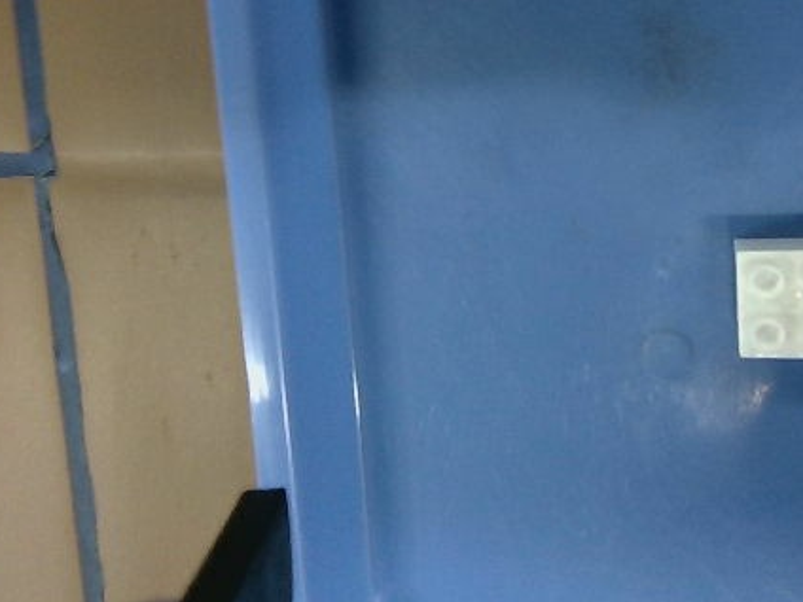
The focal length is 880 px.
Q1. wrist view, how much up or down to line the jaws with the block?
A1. About 1.9 cm up.

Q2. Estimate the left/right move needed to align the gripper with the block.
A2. Roughly 7.2 cm right.

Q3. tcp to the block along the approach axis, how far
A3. Estimated 9.2 cm.

